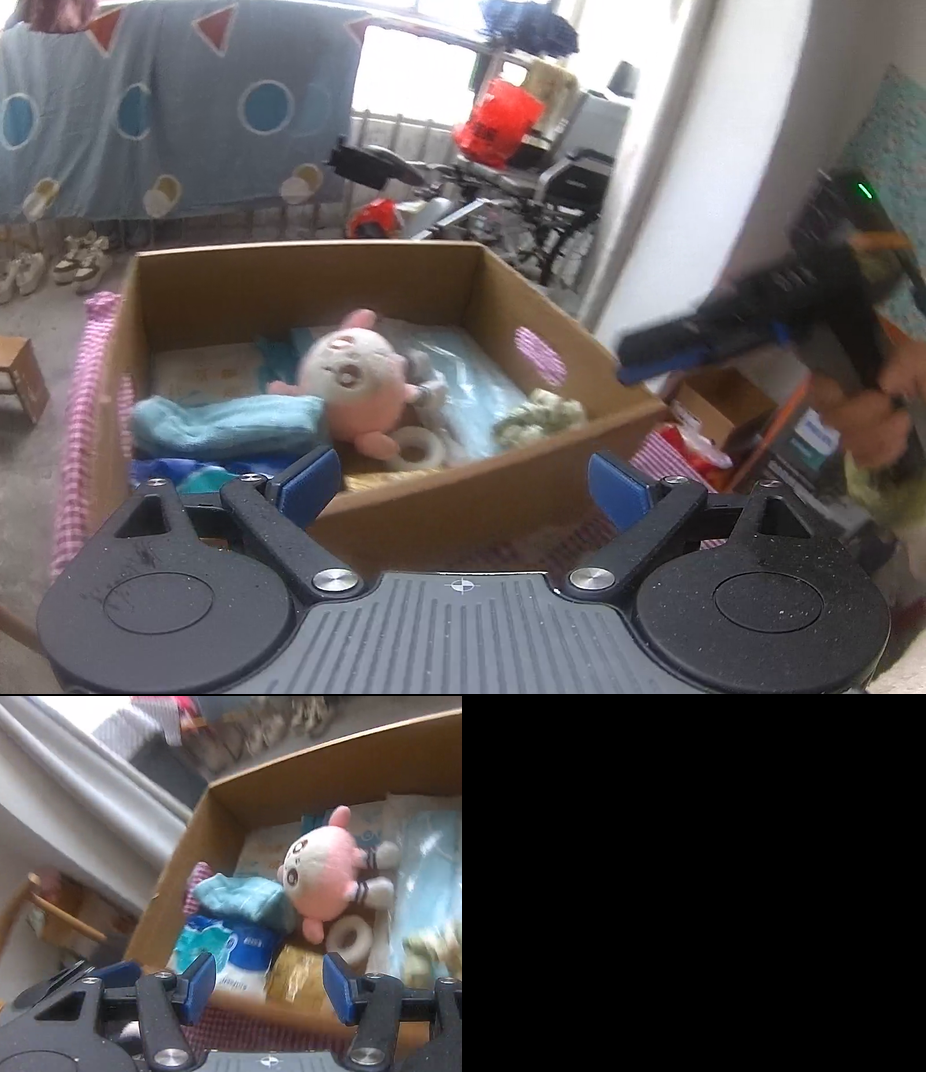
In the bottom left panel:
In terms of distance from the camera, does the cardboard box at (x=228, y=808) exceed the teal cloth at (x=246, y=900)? yep
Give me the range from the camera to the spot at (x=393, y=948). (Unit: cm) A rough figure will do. 27
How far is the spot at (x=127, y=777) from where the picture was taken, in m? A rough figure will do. 1.24
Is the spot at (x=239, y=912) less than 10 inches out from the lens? nope
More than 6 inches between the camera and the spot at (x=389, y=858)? yep
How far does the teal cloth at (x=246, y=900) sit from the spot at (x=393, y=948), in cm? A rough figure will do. 17
